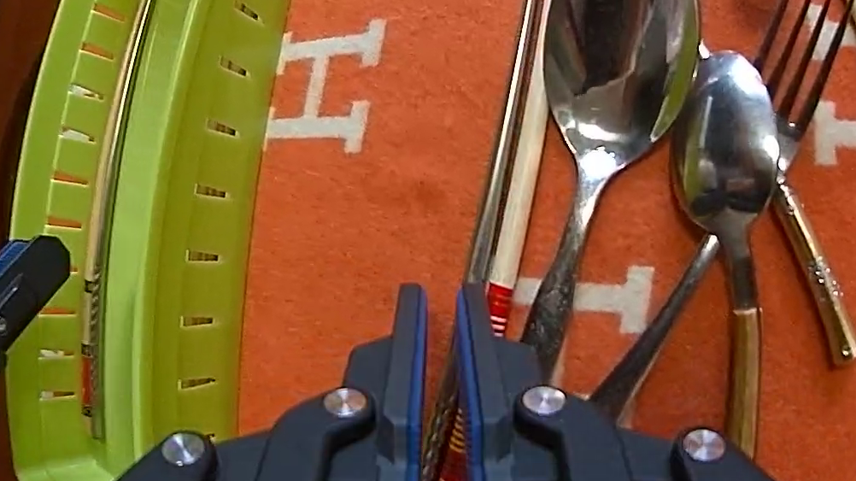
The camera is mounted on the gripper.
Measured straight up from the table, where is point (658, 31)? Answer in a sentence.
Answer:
Point (658, 31) is 1.8 cm above the table.
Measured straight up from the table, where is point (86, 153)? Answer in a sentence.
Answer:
Measured up from the table, point (86, 153) is at 1.5 cm.
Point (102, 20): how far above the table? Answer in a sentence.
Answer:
Measured up from the table, point (102, 20) is at 2.3 cm.
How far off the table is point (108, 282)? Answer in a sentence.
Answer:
Measured up from the table, point (108, 282) is at 0.0 cm.
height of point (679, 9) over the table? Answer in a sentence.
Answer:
Point (679, 9) is 1.9 cm above the table.
